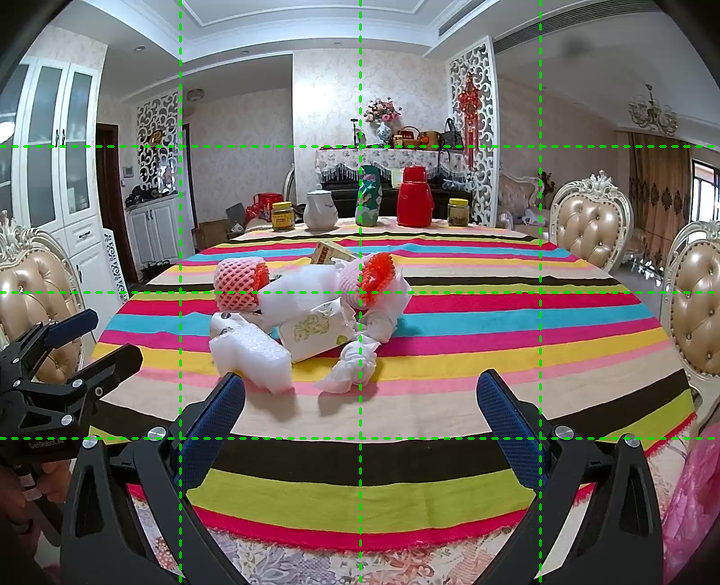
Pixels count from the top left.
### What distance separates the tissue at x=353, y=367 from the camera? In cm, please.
27.5 centimeters

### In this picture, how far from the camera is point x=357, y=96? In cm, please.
246.7 centimeters

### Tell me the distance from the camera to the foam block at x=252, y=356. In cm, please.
26.5 centimeters

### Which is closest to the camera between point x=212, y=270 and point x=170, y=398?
point x=170, y=398

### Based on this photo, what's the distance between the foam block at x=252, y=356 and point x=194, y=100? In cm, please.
438.4 centimeters

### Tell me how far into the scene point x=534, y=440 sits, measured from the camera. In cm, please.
6.4 centimeters

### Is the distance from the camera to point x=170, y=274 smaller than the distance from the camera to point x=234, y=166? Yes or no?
yes

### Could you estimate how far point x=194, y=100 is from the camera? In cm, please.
266.0 centimeters

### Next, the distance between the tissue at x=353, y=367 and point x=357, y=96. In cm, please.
315.8 centimeters

